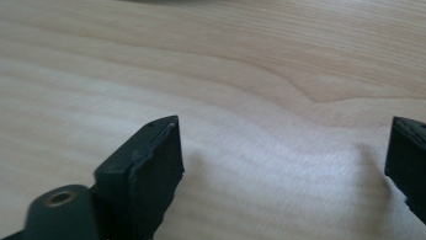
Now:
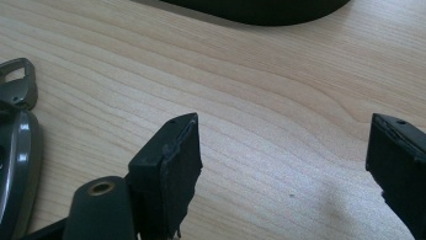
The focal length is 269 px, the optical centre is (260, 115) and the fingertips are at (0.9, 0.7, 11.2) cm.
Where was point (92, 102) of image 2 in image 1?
out of view
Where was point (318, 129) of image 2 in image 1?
[267, 120]
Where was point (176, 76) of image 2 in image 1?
[77, 75]
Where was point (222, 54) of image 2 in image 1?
[136, 39]
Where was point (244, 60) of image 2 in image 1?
[165, 43]
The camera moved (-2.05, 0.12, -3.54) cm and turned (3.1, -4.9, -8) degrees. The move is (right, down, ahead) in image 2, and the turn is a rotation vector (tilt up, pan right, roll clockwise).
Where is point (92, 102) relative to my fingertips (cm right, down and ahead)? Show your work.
Same point in image 1: out of view, so can't triangulate
Depth by eye ≈ 16.5 cm
Right of the camera = (x − centre x) × depth ÷ focal length = (92 − 260) × 16.5 ÷ 269 = -10.3 cm
Down from the camera = (y − centre y) × depth ÷ focal length = (102 − 115) × 16.5 ÷ 269 = -0.8 cm
Offset = (right, down, depth) − fingertips = (-10.3, -0.8, 16.5) − (0.9, 0.7, 11.2) = (-11.2, -1.5, 5.3) cm
Between the fingers? no
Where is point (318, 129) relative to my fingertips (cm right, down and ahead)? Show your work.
Same point in image 1: (267, 120)
Lens distortion: small
With the camera's turn undone = (267, 120) rotated by (-3.1, 4.9, 8) degrees = (288, 137)
Shift in x = 288 − 318 = -30 px
Pixels from centre = 288 − 260 = 28 px
Depth = (focal length × move right − pixels from centre × move ahead) ÷ shift = (269 × (-2.05) − 28 × (-3.54)) ÷ (-30) = (-551.45 − (-99.12)) ÷ (-30) = -452.33 ÷ (-30) = 15.1 cm
Right of the camera = (x − centre x) × depth ÷ focal length = (318 − 260) × 15.1 ÷ 269 = 3.3 cm
Down from the camera = (y − centre y) × depth ÷ focal length = (129 − 115) × 15.1 ÷ 269 = 0.8 cm
Offset = (right, down, depth) − fingertips = (3.3, 0.8, 15.1) − (0.9, 0.7, 11.2) = (2.4, 0.1, 3.9) cm
Between the fingers? no
